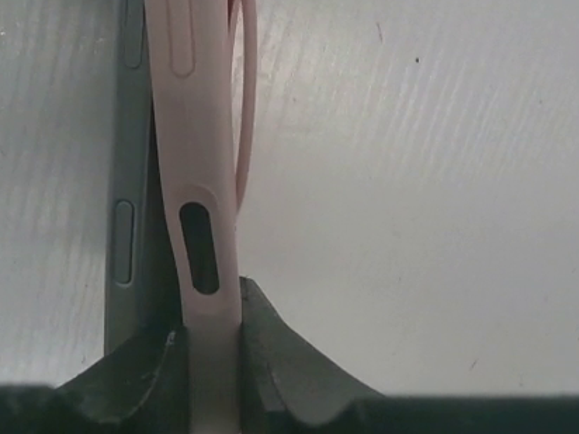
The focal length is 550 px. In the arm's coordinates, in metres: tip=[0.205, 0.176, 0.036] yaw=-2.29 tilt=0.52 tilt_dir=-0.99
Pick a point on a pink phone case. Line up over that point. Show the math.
Pink phone case: at (189, 136)
Where the gripper would land: (213, 292)
Error right in the image ~ -0.009 m
Error up in the image ~ 0.049 m
Image right, in the arm's axes = (cos(yaw), sin(yaw)) = (cos(-2.29), sin(-2.29)) = (-0.659, -0.752)
Image up, in the arm's axes = (-sin(yaw), cos(yaw)) = (0.752, -0.659)
Move = error right * image right + error up * image up = -0.009 * (-0.659, -0.752) + 0.049 * (0.752, -0.659) = (0.043, -0.026) m
Target = tip + move = (0.205, 0.176) + (0.043, -0.026) = (0.248, 0.150) m
Length of the move = sqrt(0.043**2 + (-0.026)**2) = 0.050 m
Already lined up (within 0.02 m)? 0.050 >= 0.02, so no
